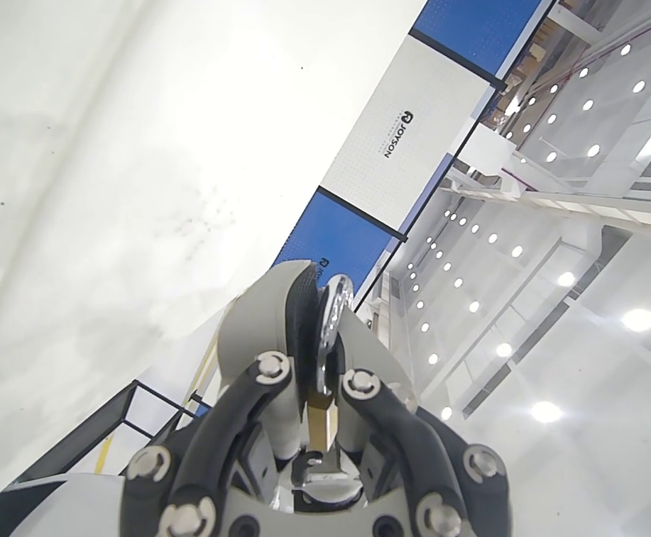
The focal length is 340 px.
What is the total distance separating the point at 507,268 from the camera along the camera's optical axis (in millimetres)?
9716

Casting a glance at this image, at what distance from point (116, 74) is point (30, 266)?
0.09 metres

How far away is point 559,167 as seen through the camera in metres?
9.30

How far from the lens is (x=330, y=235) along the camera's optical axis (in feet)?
11.48

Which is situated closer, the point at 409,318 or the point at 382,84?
the point at 382,84

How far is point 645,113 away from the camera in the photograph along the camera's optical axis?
25.487 ft

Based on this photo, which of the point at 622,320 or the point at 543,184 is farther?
the point at 543,184

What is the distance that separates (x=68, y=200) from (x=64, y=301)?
0.210ft

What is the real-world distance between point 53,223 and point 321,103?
0.32 meters

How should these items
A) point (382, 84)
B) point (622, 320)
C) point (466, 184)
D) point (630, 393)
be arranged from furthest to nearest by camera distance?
point (466, 184) → point (622, 320) → point (630, 393) → point (382, 84)

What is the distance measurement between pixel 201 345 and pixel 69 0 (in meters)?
3.75

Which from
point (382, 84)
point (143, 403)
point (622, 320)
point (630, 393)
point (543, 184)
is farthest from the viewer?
point (543, 184)

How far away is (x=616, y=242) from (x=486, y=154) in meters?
3.88

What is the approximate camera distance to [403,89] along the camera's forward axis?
9.700 feet

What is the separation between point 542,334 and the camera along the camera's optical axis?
843.7 centimetres

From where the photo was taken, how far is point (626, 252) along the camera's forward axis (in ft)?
25.00

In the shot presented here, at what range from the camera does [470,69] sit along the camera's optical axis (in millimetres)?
2808

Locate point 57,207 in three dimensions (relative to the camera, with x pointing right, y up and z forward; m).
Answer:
(-0.111, 0.026, 0.139)

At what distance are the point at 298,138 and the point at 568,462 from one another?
9103 mm

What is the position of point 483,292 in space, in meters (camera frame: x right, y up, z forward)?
(4.688, -0.711, 9.989)

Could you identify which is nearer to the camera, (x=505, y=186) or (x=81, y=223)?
(x=81, y=223)

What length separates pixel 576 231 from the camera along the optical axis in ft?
28.83

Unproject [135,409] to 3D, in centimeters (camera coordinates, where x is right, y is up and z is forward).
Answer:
(-148.6, -109.5, 251.2)
